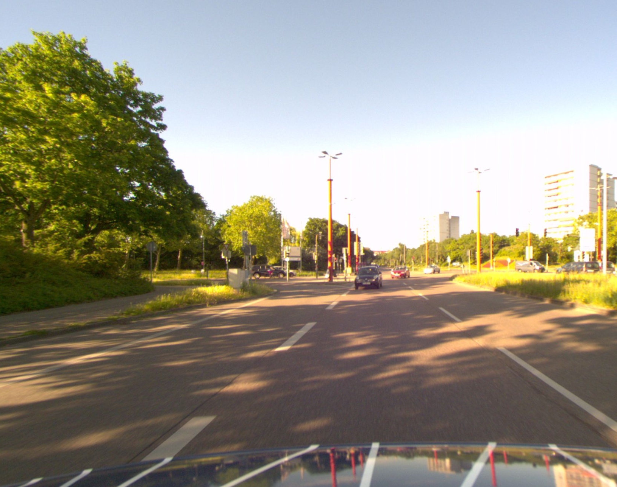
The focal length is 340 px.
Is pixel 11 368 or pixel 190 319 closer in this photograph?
pixel 11 368

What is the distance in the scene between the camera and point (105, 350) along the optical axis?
28.1 feet

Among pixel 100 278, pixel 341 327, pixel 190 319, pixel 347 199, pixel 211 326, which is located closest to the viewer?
pixel 341 327

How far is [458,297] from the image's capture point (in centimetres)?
1471

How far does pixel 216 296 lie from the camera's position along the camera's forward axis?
1643 centimetres

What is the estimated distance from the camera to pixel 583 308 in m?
8.58

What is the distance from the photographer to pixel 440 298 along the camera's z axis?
14.7 metres

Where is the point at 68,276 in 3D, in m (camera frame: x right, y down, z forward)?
(-9.90, 1.52, 17.09)

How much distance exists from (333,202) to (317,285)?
9.88 m

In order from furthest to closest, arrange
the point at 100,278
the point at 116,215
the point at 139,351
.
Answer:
the point at 116,215 → the point at 100,278 → the point at 139,351

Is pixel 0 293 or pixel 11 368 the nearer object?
pixel 11 368

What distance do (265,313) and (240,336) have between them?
413cm

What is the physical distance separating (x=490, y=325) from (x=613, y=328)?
2.71 metres

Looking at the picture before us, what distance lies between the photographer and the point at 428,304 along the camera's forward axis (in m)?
13.1

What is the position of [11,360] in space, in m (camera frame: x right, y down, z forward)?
(-5.81, 2.42, 8.16)

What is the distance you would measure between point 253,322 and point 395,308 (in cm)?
514

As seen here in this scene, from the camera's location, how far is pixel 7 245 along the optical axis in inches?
600

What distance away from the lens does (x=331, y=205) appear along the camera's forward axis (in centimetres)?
3455

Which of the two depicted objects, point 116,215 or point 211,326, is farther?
point 116,215

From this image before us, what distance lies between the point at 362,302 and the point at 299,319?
4901mm

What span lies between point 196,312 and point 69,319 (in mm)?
3834

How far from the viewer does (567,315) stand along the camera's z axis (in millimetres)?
8372

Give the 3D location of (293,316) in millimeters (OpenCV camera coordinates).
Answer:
(-392, 2559, 12199)
